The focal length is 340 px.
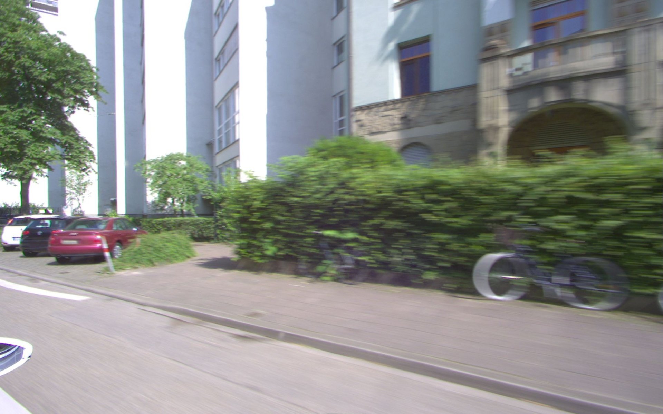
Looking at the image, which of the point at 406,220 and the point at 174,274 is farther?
the point at 174,274

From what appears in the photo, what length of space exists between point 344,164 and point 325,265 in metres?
2.59

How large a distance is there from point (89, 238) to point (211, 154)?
1401 centimetres

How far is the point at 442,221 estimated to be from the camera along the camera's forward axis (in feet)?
19.1

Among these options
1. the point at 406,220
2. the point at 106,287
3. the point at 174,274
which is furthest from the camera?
the point at 174,274

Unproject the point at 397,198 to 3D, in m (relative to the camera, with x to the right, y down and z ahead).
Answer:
(1.21, -0.27, 6.24)

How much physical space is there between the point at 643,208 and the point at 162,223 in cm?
1899

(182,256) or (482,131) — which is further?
(182,256)

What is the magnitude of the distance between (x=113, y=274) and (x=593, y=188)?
9.80 m

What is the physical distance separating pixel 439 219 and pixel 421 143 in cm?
698

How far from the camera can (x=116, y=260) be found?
957 cm

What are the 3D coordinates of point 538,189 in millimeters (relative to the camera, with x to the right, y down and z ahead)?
(3074, -334, 5043)

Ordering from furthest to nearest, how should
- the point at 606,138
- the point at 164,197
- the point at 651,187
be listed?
the point at 164,197 → the point at 606,138 → the point at 651,187

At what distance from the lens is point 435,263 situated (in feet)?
19.6

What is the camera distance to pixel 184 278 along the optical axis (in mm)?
7597

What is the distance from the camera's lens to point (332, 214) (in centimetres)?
704

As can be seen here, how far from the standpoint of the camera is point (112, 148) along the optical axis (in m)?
31.2

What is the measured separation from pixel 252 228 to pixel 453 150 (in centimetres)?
728

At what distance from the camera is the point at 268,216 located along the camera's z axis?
7893 mm

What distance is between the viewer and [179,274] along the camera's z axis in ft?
27.0

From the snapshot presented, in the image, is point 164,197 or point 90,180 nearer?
point 164,197

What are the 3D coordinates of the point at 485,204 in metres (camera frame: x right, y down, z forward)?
(2.46, -0.13, 5.45)

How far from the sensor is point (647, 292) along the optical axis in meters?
4.41
